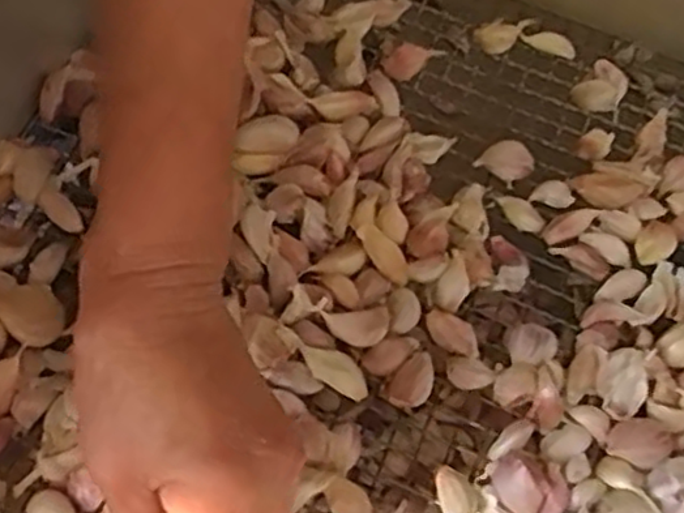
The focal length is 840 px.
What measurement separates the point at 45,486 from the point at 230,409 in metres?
0.13

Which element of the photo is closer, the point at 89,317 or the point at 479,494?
the point at 89,317

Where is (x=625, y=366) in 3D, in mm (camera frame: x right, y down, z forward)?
(130, 51, 390)

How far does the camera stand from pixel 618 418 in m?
0.39

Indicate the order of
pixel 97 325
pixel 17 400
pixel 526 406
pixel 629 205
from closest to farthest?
1. pixel 97 325
2. pixel 17 400
3. pixel 526 406
4. pixel 629 205

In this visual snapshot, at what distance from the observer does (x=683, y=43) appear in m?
0.46

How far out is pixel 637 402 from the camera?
1.270ft

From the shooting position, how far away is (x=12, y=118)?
0.40 meters

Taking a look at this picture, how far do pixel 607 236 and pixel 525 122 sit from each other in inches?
3.03

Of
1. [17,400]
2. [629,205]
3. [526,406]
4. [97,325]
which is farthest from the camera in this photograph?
[629,205]

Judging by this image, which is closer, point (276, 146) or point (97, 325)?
point (97, 325)

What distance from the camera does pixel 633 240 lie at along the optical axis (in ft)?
1.41

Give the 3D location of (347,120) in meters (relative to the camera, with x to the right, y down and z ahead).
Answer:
(0.002, -0.069, 0.436)

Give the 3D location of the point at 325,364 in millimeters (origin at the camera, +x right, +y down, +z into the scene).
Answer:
(-7, 48, 370)

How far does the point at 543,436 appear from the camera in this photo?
1.258ft

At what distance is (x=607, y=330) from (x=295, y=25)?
22.3 centimetres

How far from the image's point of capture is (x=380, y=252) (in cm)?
39.9

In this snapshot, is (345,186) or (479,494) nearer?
(479,494)

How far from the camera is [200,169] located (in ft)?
0.88

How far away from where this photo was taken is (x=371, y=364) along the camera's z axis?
14.94 inches

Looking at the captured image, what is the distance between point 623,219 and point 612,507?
147mm

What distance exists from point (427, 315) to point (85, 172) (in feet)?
0.57

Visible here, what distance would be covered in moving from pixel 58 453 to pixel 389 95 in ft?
0.79
